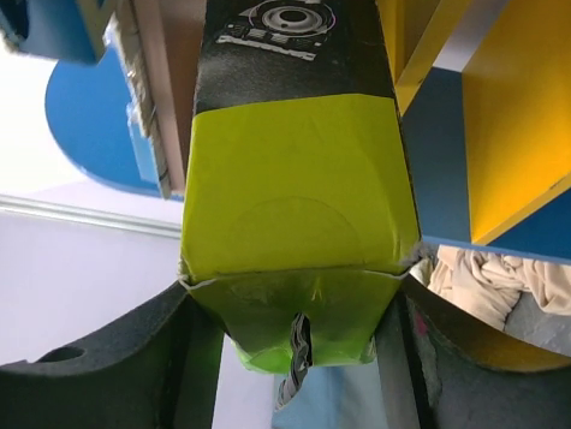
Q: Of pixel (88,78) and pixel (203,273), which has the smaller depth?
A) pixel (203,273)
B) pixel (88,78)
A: A
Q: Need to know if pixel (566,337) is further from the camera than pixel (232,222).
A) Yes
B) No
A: A
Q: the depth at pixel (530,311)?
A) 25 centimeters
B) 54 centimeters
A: B
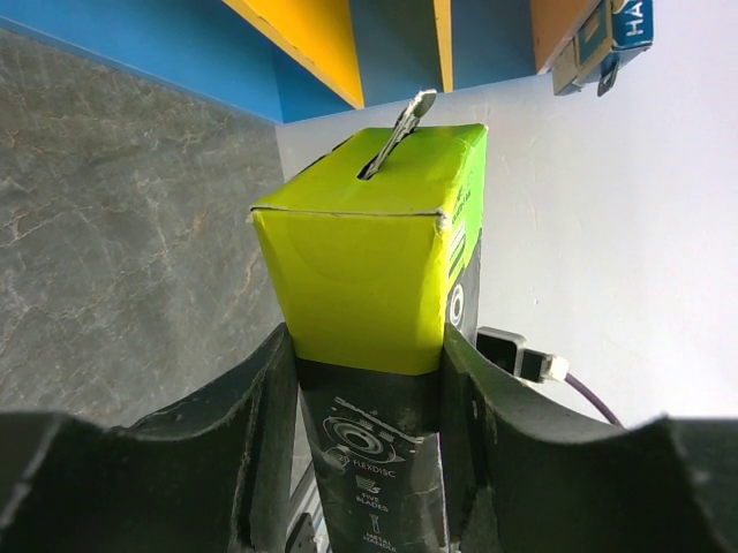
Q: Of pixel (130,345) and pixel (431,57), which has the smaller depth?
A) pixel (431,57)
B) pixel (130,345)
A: B
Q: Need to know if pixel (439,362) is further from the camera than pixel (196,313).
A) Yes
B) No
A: B
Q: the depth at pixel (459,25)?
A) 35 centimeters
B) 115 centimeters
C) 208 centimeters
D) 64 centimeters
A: D
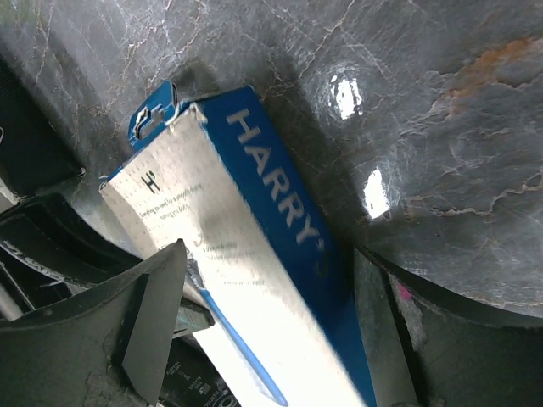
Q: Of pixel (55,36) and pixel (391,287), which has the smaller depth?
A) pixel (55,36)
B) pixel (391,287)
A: B
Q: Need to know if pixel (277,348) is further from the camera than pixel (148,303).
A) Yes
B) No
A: A
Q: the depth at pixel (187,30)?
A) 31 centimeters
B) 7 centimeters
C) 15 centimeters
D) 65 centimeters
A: C
